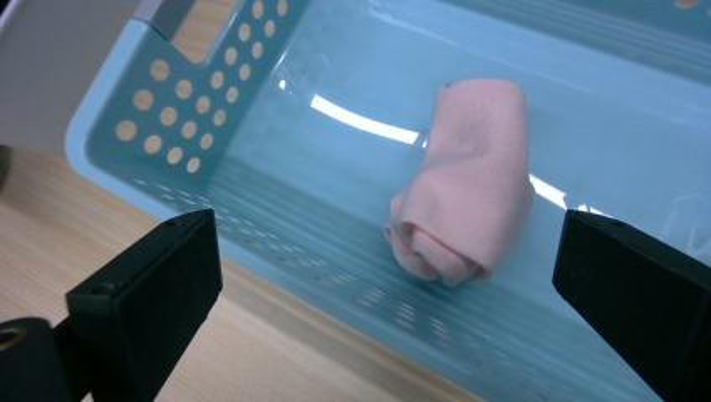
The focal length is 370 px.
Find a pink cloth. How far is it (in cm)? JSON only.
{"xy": [460, 210], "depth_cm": 13.7}
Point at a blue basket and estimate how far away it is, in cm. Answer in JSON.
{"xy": [233, 133], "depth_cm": 22.0}
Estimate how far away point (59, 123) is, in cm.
20.8
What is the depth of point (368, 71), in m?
0.22
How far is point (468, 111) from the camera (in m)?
0.15
